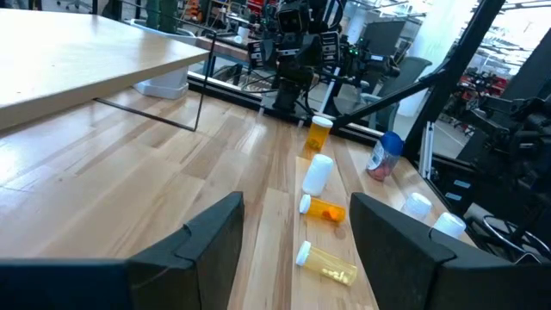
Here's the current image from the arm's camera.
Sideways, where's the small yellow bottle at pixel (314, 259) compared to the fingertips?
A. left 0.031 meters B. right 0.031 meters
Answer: B
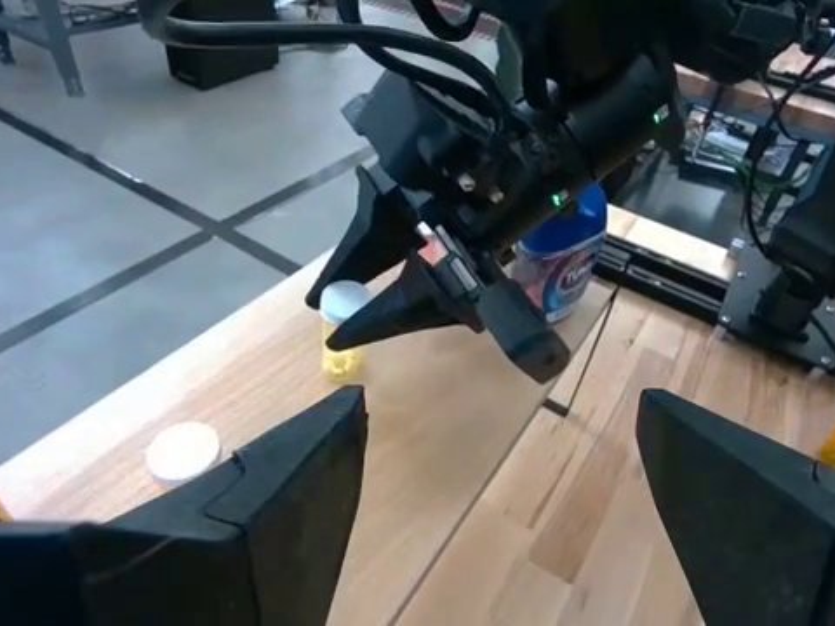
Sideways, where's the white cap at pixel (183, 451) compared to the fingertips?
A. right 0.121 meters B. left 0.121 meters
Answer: B
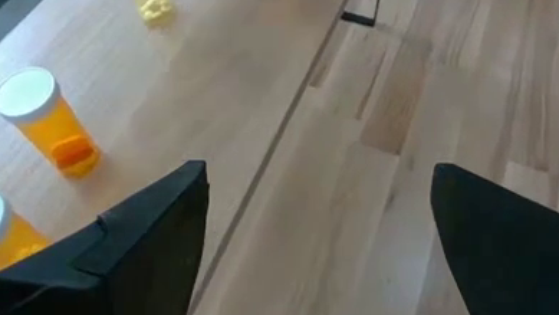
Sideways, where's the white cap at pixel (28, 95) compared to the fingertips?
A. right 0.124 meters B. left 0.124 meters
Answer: B
